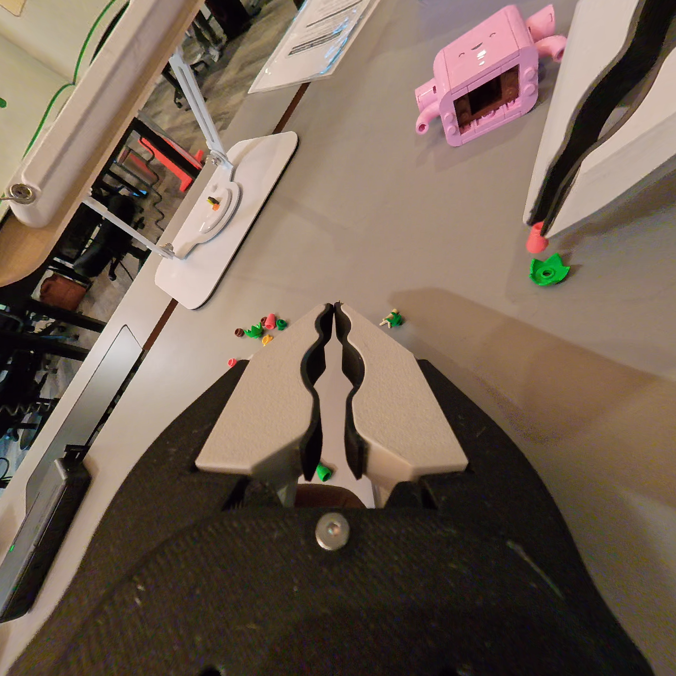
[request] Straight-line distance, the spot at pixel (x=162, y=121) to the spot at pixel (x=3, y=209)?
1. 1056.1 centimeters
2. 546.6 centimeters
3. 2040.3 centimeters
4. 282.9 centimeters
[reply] 2. 546.6 centimeters
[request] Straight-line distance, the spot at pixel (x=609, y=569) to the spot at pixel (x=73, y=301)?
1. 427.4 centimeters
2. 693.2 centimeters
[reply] 1. 427.4 centimeters
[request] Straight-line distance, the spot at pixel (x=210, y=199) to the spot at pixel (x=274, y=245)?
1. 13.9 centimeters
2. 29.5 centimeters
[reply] 1. 13.9 centimeters
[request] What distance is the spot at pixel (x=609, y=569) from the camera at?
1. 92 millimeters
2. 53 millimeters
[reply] 1. 92 millimeters
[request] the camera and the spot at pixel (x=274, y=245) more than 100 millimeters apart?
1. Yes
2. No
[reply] 1. Yes
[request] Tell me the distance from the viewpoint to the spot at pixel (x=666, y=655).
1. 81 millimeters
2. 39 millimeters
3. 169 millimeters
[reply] 1. 81 millimeters
